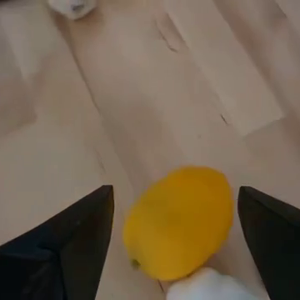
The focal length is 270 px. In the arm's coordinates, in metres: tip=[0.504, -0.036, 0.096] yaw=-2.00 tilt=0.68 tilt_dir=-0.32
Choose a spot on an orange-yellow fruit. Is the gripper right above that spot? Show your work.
Orange-yellow fruit: at (179, 220)
Going straight down, the gripper lands at: (181, 211)
Gap right in the picture ≈ -0.001 m
Gap up in the picture ≈ -0.005 m
Picture right, in the arm's axes = (cos(yaw), sin(yaw)) = (cos(-2.00), sin(-2.00)) = (-0.416, -0.909)
Picture up, in the arm's axes = (-sin(yaw), cos(yaw)) = (0.909, -0.416)
Move = gap right × picture right + gap up × picture up = -0.001 × (-0.416, -0.909) + (-0.005) × (0.909, -0.416) = (-0.004, 0.003) m
Goal = tip + move = (0.504, -0.036) + (-0.004, 0.003) = (0.500, -0.033) m
Length of the move = √((-0.004)² + 0.003²) = 0.005 m
Lined up (within 0.02 m)? 0.005 < 0.02, so yes
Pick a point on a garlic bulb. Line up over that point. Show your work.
Garlic bulb: at (208, 287)
Going straight down, the gripper lands at: (181, 211)
Gap right in the picture ≈ 0.014 m
Gap up in the picture ≈ -0.040 m
Picture right, in the arm's axes = (cos(yaw), sin(yaw)) = (cos(-2.00), sin(-2.00)) = (-0.416, -0.909)
Picture up, in the arm's axes = (-sin(yaw), cos(yaw)) = (0.909, -0.416)
Move = gap right × picture right + gap up × picture up = 0.014 × (-0.416, -0.909) + (-0.040) × (0.909, -0.416) = (-0.042, 0.004) m
Goal = tip + move = (0.504, -0.036) + (-0.042, 0.004) = (0.462, -0.032) m
Length of the move = √((-0.042)² + 0.004²) = 0.042 m
Lined up already (within 0.02 m)? 0.042 ≥ 0.02, so no
